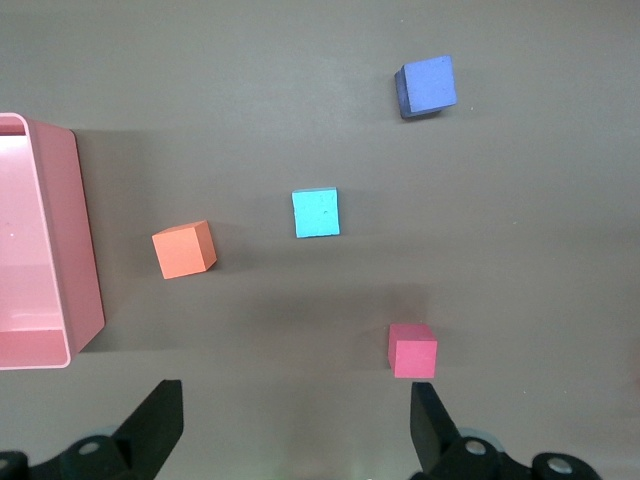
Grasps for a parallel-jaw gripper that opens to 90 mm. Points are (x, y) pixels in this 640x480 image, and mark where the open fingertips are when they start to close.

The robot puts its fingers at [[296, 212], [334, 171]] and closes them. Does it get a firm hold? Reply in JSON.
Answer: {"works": false, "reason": "finger_hits_object"}

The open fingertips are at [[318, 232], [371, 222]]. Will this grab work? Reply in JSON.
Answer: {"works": false, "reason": "finger_hits_object"}

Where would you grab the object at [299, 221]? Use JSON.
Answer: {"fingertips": [[288, 213], [343, 208]]}

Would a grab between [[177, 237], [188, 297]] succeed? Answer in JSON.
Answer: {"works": false, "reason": "finger_hits_object"}

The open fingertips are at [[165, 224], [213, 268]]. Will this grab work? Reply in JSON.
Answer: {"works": true}

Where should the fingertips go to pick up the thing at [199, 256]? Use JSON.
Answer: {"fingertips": [[162, 226], [206, 273]]}

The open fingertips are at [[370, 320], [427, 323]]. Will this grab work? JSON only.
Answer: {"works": false, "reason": "slips"}

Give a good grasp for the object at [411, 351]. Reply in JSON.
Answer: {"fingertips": [[382, 349], [438, 350]]}

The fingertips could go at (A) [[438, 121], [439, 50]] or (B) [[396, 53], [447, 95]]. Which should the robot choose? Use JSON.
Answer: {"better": "A", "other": "finger_hits_object"}

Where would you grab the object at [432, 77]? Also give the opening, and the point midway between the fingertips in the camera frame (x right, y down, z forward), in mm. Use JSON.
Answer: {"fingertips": [[393, 104], [456, 75]], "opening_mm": 88, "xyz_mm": [132, -200, 499]}

